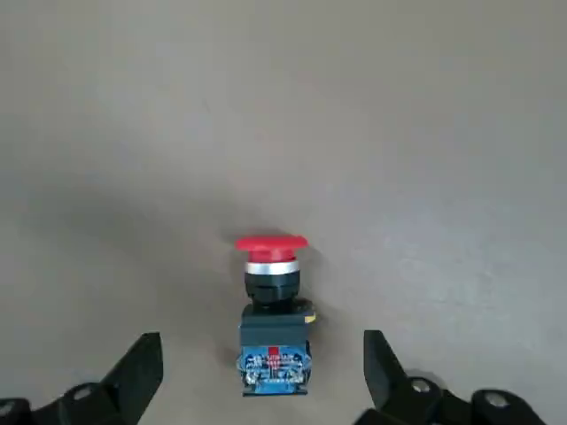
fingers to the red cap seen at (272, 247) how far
4.1 cm.

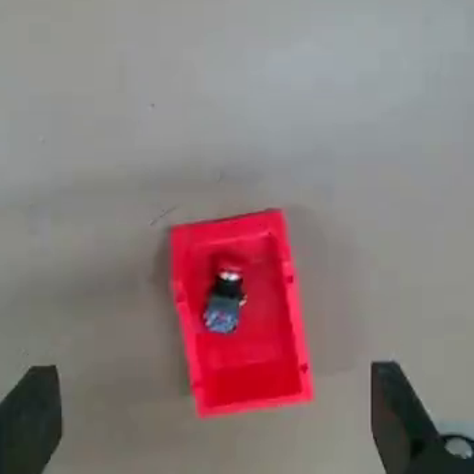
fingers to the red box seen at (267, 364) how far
43.0 cm.

